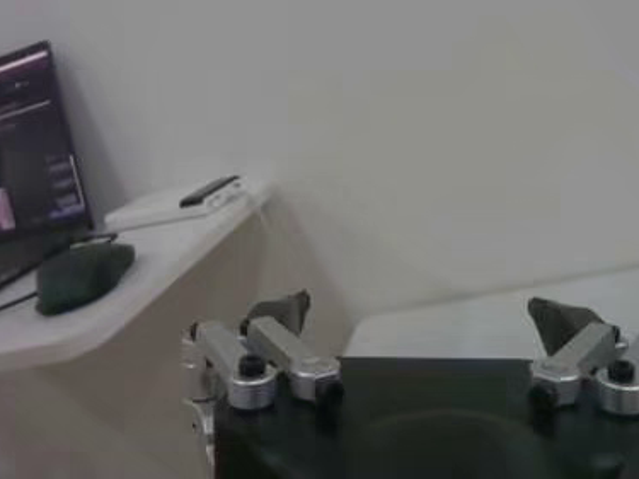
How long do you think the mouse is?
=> roughly 8.7 centimeters
